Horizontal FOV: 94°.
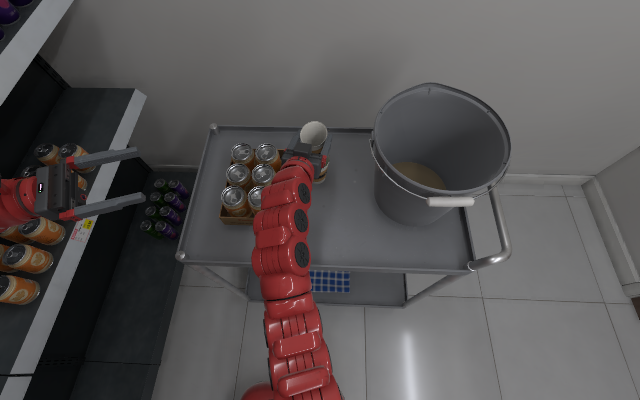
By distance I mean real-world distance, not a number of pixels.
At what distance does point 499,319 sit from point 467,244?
38.94 inches

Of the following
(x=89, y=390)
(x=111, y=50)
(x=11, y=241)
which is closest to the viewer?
(x=11, y=241)

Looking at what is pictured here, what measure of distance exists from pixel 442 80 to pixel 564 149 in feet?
2.855

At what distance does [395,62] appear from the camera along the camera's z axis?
1111 millimetres

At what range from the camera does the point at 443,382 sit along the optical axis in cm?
136.7

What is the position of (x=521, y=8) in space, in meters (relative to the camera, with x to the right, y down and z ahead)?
(0.622, -0.591, 0.920)

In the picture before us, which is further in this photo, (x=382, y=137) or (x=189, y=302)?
(x=189, y=302)

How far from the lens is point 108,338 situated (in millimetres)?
1374

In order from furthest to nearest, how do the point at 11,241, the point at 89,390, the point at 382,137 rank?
the point at 89,390, the point at 11,241, the point at 382,137

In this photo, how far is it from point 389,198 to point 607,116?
129.7 cm

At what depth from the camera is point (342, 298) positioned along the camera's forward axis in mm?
1398

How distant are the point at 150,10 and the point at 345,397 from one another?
169.8 centimetres

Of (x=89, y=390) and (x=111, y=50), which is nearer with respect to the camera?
(x=111, y=50)

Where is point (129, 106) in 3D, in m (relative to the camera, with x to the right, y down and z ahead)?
(-0.741, -0.364, 1.160)

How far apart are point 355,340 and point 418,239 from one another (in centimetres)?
88.5

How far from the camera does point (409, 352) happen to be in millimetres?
1425

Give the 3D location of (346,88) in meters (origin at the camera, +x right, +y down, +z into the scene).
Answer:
(0.109, -0.460, 1.231)

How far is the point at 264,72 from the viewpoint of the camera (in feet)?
3.862

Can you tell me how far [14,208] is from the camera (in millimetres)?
449

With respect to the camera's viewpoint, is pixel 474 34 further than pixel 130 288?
No

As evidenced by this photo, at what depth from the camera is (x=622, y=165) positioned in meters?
1.561

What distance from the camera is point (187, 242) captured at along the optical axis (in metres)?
0.802

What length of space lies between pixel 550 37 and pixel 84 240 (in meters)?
1.662
